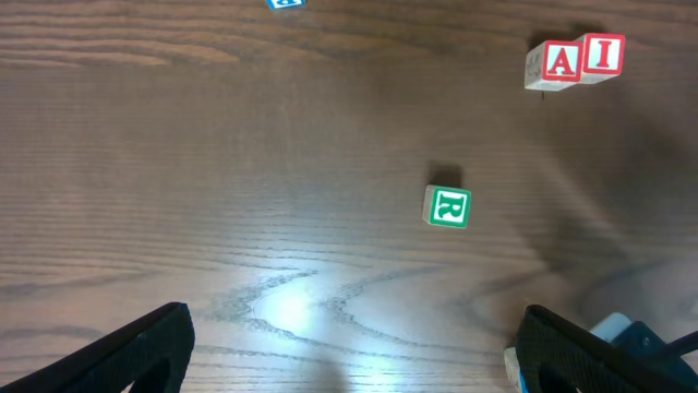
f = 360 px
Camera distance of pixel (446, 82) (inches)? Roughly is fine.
12

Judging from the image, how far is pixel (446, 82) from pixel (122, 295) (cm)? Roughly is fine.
34

